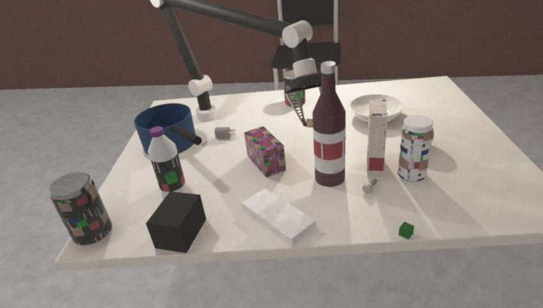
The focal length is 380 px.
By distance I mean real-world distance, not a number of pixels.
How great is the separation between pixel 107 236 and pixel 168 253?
0.551 feet

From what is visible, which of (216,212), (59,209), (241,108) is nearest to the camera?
(59,209)

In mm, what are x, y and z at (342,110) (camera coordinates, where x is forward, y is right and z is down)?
(851, 157, -98)

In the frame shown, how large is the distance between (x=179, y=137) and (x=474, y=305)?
4.020 feet

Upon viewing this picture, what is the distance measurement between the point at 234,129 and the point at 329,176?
380mm

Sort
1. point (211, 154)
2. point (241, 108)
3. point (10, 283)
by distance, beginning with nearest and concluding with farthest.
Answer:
point (211, 154), point (241, 108), point (10, 283)

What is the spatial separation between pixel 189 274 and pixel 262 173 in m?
0.875

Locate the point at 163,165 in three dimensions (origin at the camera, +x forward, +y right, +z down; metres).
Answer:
(0.921, -0.260, 0.029)

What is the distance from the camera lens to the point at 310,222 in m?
0.813

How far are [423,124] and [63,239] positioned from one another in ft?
6.009

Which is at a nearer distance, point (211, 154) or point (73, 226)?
point (73, 226)

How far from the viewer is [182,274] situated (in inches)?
65.79

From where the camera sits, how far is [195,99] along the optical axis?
1466 millimetres

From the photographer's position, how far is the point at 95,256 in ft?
2.698

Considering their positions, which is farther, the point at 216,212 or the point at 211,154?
the point at 211,154

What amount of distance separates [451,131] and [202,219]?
2.446 feet

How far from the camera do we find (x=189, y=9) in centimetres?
111.3

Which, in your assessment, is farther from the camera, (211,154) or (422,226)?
(211,154)

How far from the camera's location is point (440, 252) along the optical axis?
5.377 ft

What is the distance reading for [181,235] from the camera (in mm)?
777

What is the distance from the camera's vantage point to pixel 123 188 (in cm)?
102.2

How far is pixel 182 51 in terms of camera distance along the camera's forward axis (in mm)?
1210

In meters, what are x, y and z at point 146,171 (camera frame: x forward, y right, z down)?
(1.081, -0.352, 0.048)
